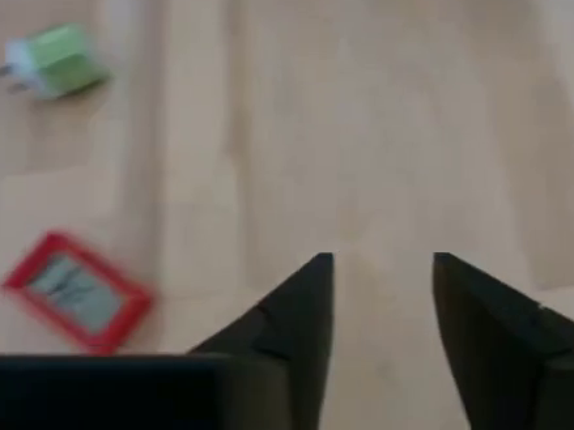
With sorted(objs, key=lambda o: -o.x), would the green plug appear after or before a detection at the image's centre column?
a: after
b: before
a: after
From the camera's view, which way, right or left, would the red rectangle need to slide to meet the gripper?
a: right
b: left
a: right
Relative to the red rectangle, is steering to the right a move toward or away from it?
a: away from
b: toward
a: away from
Counting pixel columns from the left edge, does the green plug come after the middle column?
a: no
b: yes
a: no
